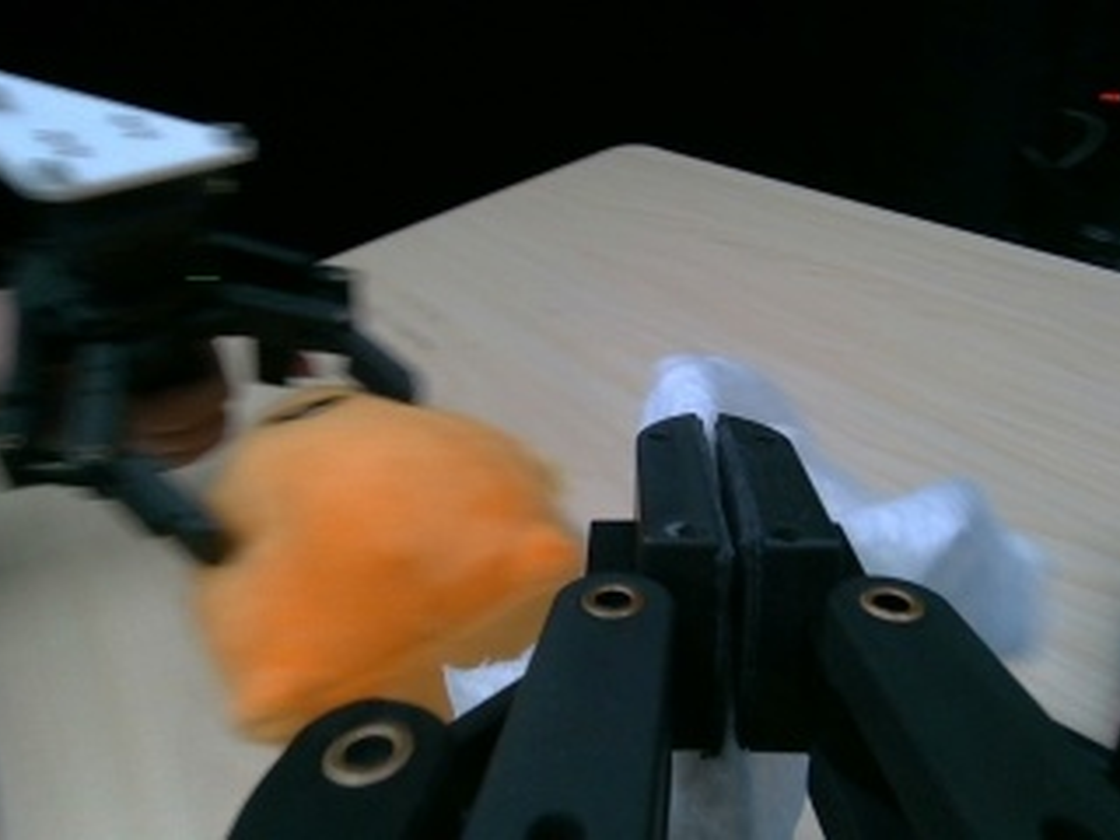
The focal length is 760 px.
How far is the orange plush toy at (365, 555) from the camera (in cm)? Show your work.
Actual span ≈ 11.5 cm
Edges: (196, 577), (568, 530)
Apparent span = √((568 - 196)² + (577 - 530)²) = 375 px
Distance from the camera = focal length · actual span / apparent span = 760 · 11.5 / 375 = 23.3 cm
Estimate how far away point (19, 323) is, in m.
0.246
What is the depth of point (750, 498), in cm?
8.4
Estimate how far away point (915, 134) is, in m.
1.634
